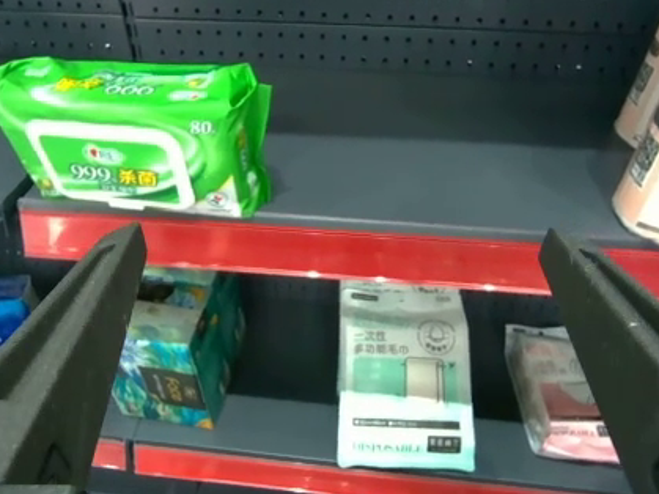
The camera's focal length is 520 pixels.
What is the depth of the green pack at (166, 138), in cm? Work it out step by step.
Physical size: about 17.3 cm
Edges: (5, 133), (263, 141)
Apparent size = sqrt((263 - 5)^2 + (141 - 133)^2) = 258 px
Depth = focal length * physical size / apparent size = 520 * 17.3 / 258 = 34.9 cm
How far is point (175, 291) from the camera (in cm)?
59.6
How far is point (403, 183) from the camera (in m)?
0.422
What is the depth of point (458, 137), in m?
0.480
